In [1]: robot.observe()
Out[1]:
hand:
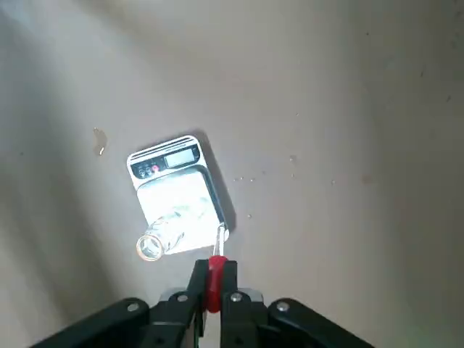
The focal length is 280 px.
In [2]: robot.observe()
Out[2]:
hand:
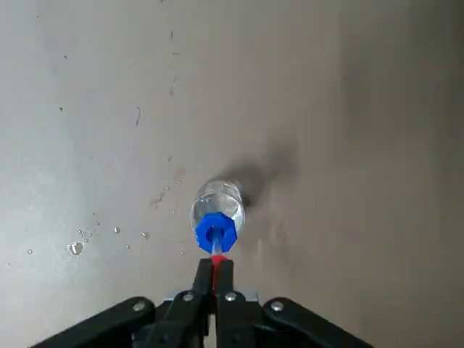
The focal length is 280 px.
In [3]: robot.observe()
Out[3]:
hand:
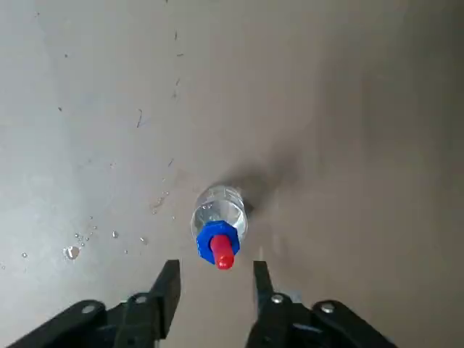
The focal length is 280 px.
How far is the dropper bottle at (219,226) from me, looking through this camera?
approx. 22.8 cm
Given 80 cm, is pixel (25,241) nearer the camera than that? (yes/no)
yes
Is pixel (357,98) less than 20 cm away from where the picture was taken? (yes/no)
no
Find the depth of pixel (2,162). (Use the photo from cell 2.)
approx. 31.9 cm
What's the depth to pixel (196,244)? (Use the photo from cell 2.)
approx. 35.0 cm
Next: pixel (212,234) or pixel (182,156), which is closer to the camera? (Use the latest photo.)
pixel (212,234)
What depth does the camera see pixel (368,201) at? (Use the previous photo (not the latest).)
approx. 35.1 cm
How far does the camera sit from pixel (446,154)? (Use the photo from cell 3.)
approx. 33.4 cm
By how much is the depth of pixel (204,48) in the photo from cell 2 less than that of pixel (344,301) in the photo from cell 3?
5.9 cm
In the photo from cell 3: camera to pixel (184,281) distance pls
approx. 34.8 cm
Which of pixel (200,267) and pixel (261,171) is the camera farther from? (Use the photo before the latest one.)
pixel (261,171)
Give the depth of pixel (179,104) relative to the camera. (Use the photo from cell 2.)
approx. 31.6 cm
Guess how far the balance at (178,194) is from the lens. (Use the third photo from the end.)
approx. 49.8 cm
